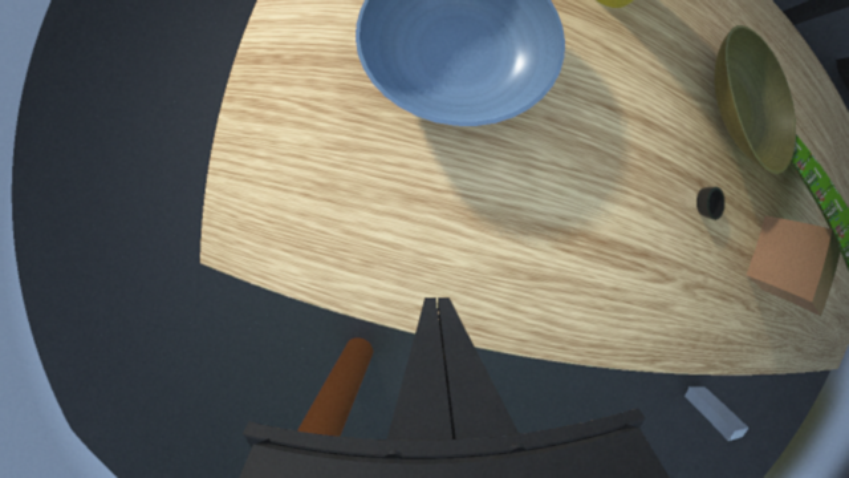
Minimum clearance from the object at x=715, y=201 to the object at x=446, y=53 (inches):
7.7
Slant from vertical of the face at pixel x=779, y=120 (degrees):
31
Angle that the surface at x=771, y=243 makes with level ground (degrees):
90
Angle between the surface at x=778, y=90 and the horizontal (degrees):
63
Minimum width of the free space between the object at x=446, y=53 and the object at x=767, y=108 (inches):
6.8
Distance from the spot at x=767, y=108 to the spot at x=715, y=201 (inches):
6.5
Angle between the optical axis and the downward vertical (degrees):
11
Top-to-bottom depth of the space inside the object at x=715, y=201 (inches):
0.5
